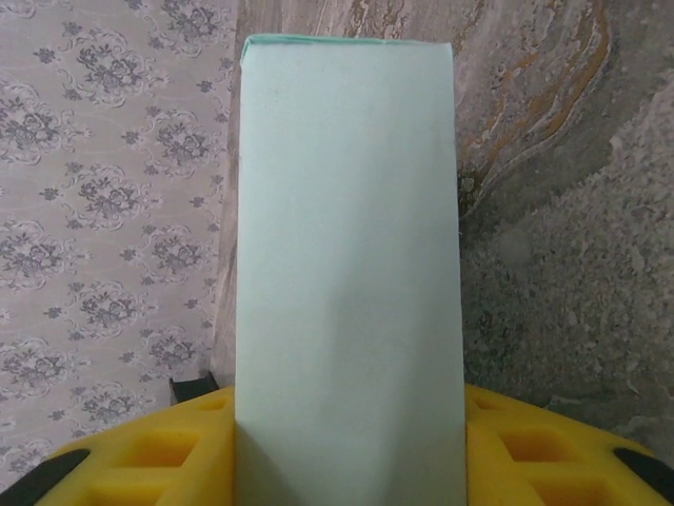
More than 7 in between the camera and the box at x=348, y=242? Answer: no
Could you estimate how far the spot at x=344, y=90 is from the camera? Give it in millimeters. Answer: roughly 77 mm
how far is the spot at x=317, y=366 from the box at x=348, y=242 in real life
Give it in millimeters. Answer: roughly 23 mm
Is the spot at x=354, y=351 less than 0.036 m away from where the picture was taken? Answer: no
